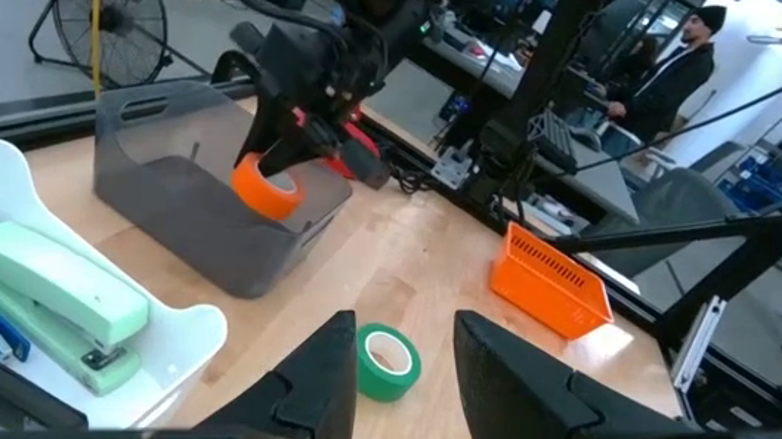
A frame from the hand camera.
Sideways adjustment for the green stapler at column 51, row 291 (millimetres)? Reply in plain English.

Measured left/right from the fingertips, the green stapler at column 51, row 291 sits 178 mm left.

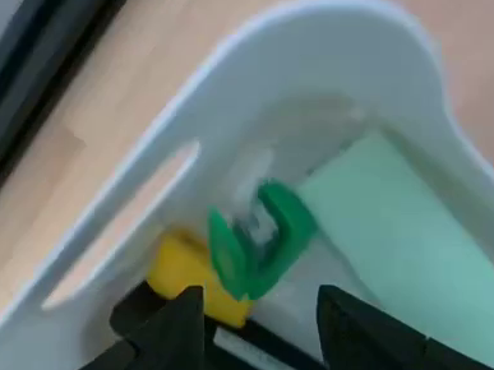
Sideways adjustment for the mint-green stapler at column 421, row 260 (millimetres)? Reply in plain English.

Measured left/right from the fingertips, the mint-green stapler at column 421, row 260 sits 38 mm right.

